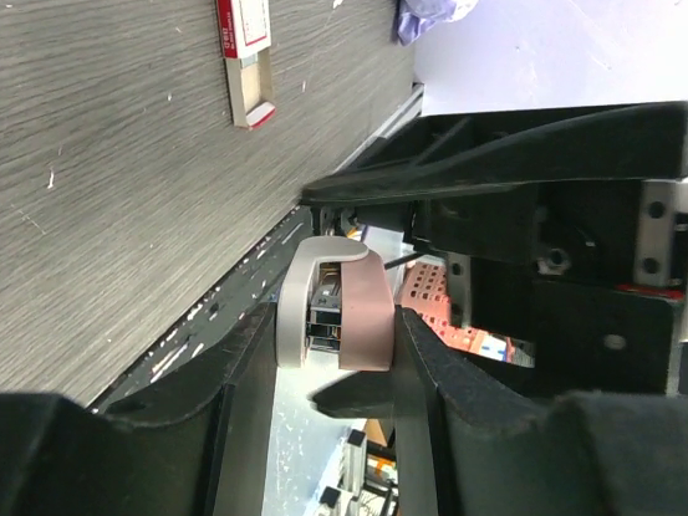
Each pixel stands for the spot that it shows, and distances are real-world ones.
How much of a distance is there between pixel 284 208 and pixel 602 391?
0.278 m

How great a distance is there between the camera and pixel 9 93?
171 millimetres

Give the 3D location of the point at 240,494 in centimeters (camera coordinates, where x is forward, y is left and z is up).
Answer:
(8.8, 1.9, -4.3)

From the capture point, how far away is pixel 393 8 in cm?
55.1

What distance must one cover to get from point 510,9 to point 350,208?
385 millimetres

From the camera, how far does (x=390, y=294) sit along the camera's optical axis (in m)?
0.149

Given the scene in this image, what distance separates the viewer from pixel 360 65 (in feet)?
1.608

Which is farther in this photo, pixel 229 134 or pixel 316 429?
pixel 316 429

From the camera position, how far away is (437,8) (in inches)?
20.61

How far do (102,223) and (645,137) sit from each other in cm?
21.9

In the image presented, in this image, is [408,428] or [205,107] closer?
[408,428]

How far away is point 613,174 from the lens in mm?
154

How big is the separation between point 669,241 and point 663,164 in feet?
0.119

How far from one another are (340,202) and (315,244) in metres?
0.025

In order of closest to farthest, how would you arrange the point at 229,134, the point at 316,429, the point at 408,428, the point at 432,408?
1. the point at 432,408
2. the point at 408,428
3. the point at 229,134
4. the point at 316,429

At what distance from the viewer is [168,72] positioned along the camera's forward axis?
0.242 metres

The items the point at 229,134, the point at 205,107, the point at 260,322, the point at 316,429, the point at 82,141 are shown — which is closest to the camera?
the point at 260,322

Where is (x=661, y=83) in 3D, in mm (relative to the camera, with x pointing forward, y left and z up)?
(645, -422, 232)

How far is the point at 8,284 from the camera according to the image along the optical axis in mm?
186

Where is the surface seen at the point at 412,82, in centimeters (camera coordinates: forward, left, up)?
(71.7, -10.1, 25.9)

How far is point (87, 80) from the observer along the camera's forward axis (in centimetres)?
19.9

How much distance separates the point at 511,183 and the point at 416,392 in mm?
98

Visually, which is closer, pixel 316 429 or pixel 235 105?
pixel 235 105
